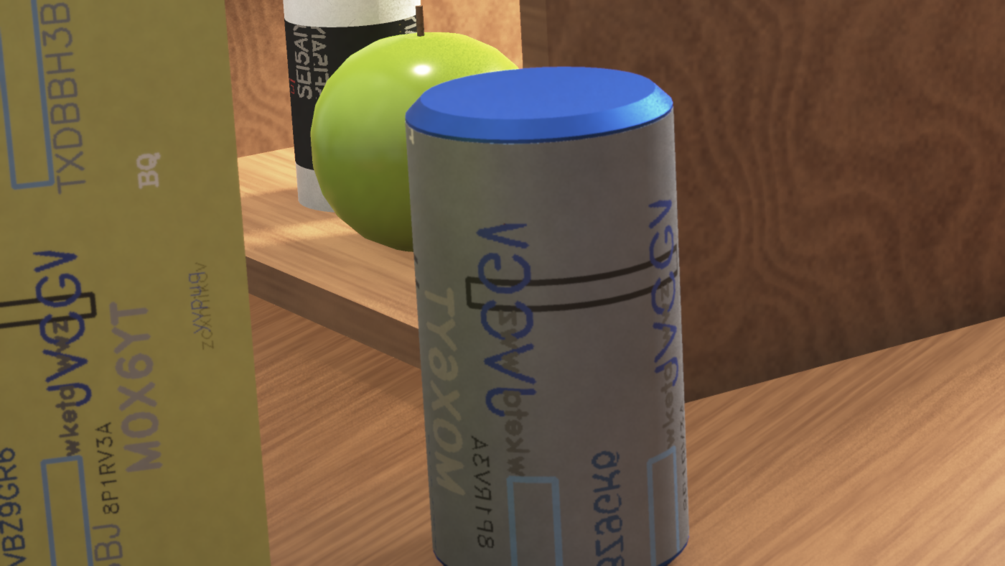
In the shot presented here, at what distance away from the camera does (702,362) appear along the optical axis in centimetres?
84.0

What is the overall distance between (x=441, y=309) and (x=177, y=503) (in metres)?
0.09

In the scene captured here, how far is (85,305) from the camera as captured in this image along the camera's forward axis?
62.1cm

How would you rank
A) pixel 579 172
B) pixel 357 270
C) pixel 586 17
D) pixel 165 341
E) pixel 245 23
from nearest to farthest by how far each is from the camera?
pixel 165 341 < pixel 579 172 < pixel 586 17 < pixel 357 270 < pixel 245 23

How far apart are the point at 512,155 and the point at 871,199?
0.23m

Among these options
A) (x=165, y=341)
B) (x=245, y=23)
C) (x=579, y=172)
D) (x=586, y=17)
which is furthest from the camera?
(x=245, y=23)

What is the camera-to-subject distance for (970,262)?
89.2 cm

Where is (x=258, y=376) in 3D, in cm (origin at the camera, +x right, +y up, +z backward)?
(-7.6, -2.9, -88.7)

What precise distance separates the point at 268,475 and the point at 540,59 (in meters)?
0.14

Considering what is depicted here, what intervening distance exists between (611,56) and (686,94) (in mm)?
30

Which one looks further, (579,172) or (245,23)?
(245,23)

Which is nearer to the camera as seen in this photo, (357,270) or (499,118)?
(499,118)

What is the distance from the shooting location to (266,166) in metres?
1.10

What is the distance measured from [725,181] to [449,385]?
166mm

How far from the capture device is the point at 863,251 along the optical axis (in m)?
0.87

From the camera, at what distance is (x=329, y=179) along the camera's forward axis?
0.94 meters

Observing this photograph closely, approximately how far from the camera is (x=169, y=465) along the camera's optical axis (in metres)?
0.64

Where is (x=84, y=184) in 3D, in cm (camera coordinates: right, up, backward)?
(-9.1, 2.1, -61.4)

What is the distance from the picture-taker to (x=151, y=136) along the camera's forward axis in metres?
0.61

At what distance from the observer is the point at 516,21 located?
3.847 ft

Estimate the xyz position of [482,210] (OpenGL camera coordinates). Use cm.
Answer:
(-0.5, 1.7, -67.4)

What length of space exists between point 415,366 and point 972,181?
0.603ft
